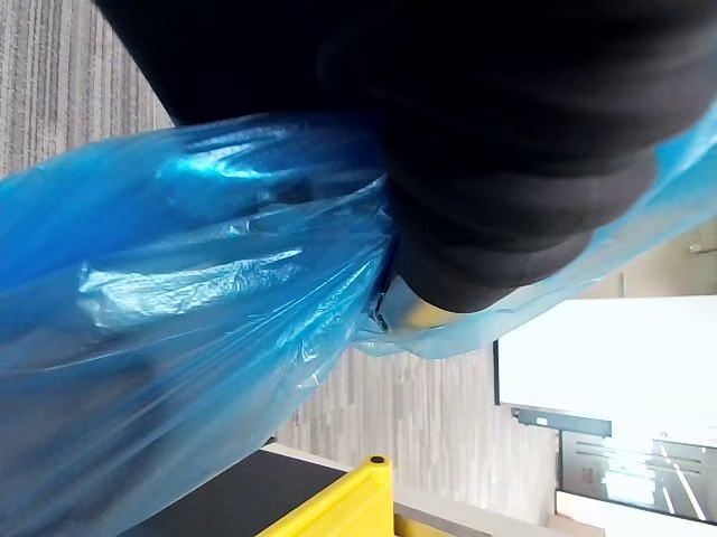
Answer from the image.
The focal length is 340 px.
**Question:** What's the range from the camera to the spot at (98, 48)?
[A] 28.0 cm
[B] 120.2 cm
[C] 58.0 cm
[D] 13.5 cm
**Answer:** C

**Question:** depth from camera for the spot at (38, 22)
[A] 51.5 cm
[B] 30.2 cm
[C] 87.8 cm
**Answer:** A

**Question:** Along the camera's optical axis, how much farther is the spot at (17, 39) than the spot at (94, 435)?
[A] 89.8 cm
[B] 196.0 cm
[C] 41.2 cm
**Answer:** C

